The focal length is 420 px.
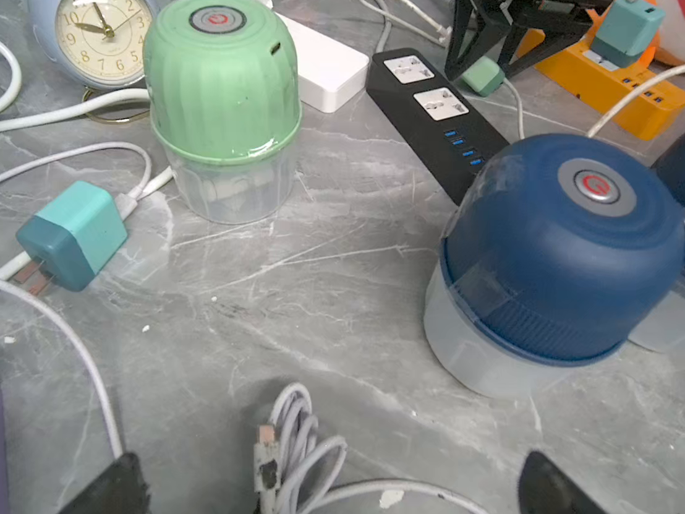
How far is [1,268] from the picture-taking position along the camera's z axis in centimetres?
23.9

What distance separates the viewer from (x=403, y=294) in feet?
0.857

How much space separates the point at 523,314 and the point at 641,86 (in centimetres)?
30.8

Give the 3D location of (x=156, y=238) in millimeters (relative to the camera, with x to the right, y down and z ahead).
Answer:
(-122, -12, 269)

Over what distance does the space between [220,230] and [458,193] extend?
17.2 centimetres

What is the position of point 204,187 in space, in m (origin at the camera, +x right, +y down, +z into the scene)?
(-0.085, -0.040, 0.252)

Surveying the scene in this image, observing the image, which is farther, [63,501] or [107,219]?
[107,219]

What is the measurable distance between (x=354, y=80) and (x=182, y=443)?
29.6cm

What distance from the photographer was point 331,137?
34.3 centimetres

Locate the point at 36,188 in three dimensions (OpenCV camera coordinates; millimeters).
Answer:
(-211, -44, 283)

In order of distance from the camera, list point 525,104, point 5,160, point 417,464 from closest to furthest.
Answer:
point 417,464 < point 5,160 < point 525,104

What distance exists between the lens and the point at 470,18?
0.334 meters

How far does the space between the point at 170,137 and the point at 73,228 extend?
68 millimetres

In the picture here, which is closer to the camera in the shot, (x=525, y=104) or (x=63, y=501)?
(x=63, y=501)

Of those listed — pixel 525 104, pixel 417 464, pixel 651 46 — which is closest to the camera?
pixel 417 464

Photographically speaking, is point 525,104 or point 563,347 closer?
point 563,347

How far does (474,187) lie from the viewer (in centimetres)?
17.9

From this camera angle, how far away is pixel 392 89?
344 millimetres

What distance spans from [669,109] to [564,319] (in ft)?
1.036

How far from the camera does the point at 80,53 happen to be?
29.1 cm

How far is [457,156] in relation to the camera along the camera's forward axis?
298mm

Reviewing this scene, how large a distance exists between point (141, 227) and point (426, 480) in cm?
22.2

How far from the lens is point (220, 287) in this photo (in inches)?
9.95
